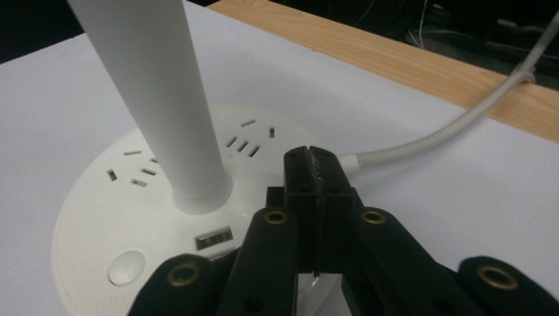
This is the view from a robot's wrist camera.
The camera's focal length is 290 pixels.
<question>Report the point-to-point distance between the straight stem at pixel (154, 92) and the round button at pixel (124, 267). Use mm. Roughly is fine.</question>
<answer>Around 64 mm</answer>
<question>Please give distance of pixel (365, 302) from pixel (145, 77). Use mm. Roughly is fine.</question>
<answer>Around 73 mm</answer>
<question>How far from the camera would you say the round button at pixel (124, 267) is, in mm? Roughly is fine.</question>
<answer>Around 97 mm</answer>
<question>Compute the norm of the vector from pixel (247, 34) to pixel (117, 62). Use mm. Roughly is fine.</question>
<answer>Around 228 mm</answer>
